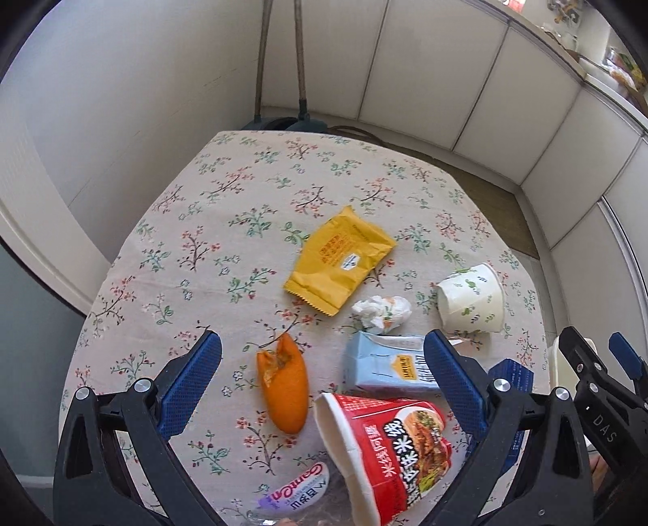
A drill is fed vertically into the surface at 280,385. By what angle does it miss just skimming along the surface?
about 75°

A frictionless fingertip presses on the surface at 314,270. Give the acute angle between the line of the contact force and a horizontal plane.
about 86°

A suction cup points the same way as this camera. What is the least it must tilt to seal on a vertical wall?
about 58°

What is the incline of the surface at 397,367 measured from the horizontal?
about 28°

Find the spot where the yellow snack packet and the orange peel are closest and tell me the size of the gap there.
about 4 cm

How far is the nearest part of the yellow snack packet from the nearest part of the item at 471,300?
about 7 cm

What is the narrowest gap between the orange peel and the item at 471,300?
about 15 cm

